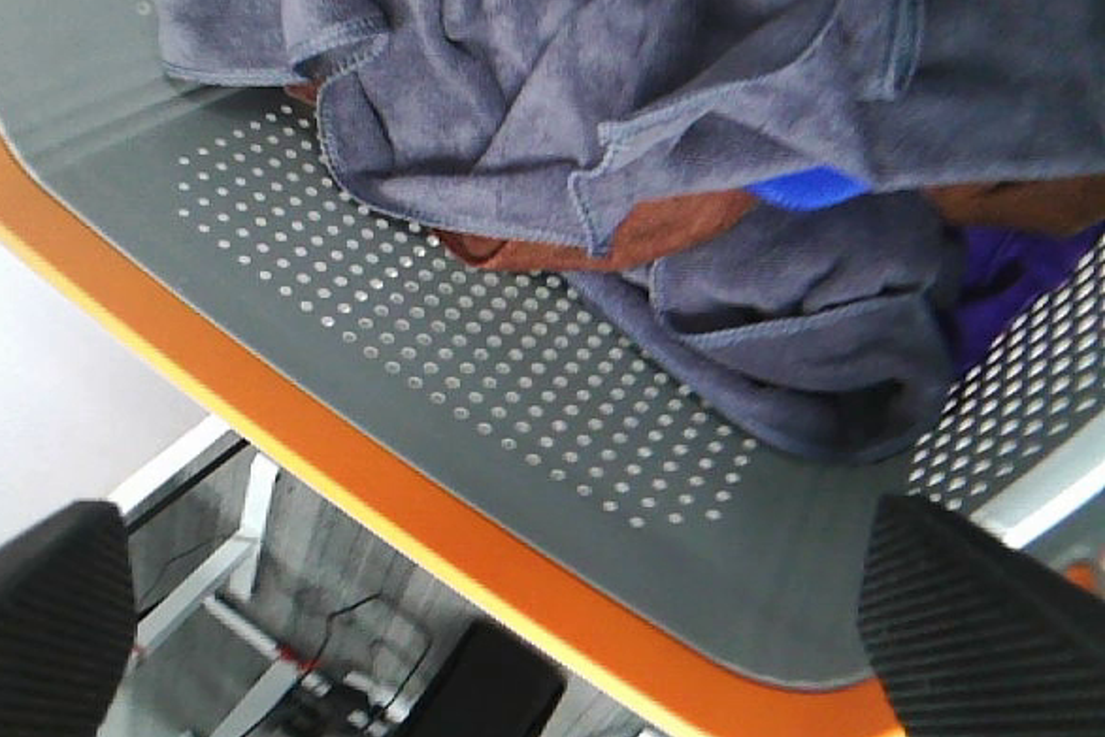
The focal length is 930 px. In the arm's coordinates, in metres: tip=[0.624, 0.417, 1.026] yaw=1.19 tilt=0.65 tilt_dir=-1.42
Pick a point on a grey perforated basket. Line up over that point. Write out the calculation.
Grey perforated basket: pixel (511, 394)
Spot straight below the gripper: (915, 34)
Offset right in the picture ~ -0.091 m
Offset up in the picture ~ -0.139 m
Picture right, in the arm's axes = (cos(yaw), sin(yaw)) = (cos(1.19), sin(1.19)) = (0.372, 0.928)
Picture up, in the arm's axes = (-sin(yaw), cos(yaw)) = (-0.928, 0.372)
Move = offset right * picture right + offset up * picture up = -0.091 * (0.372, 0.928) + (-0.139) * (-0.928, 0.372) = (0.095, -0.136) m
Goal = tip + move = (0.624, 0.417) + (0.095, -0.136) = (0.719, 0.281) m
Distance to move = sqrt(0.095**2 + (-0.136)**2) = 0.166 m
Lined up before the move (within 0.02 m)? 0.166 >= 0.02, so no
